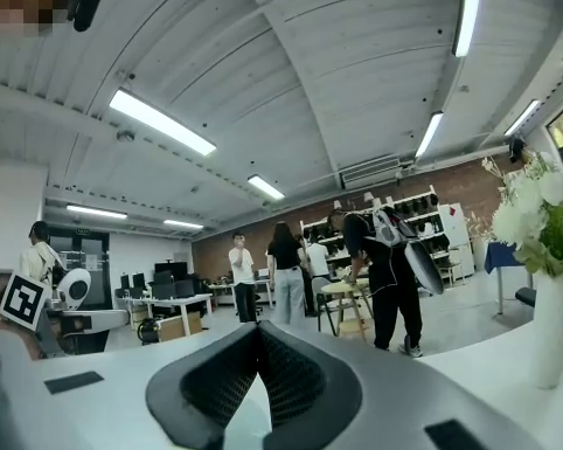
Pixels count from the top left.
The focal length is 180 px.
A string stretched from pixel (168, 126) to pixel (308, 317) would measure 3.569 m.
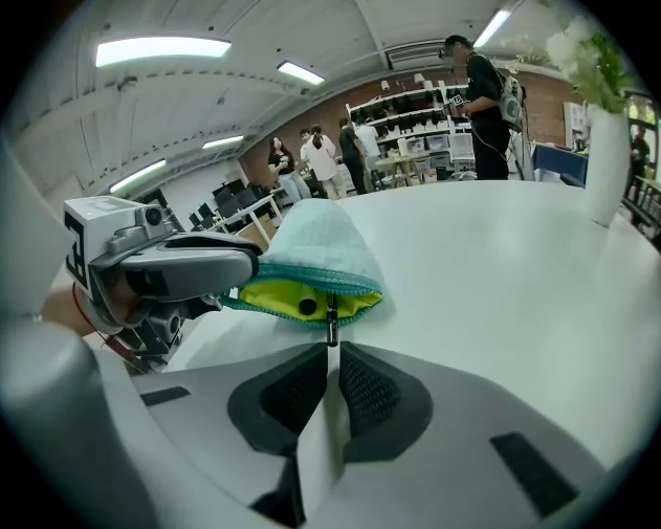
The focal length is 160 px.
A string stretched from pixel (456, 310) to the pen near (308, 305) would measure 0.121 m.
